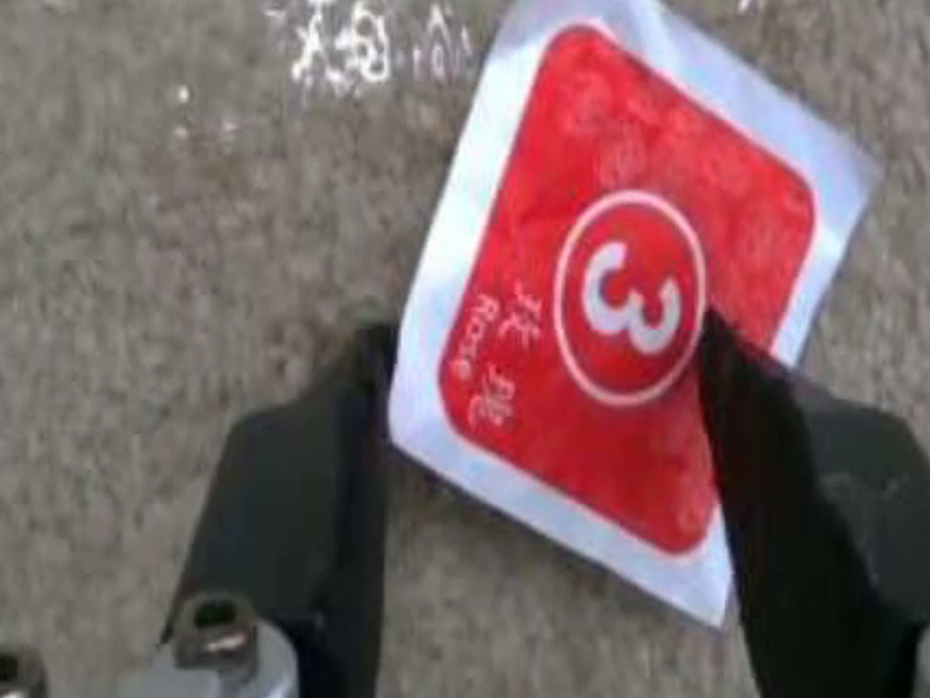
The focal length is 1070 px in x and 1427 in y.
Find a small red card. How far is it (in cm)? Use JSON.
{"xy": [640, 184], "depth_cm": 14.7}
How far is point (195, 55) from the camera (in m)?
0.134
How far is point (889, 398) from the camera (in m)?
0.161
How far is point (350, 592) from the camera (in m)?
0.100
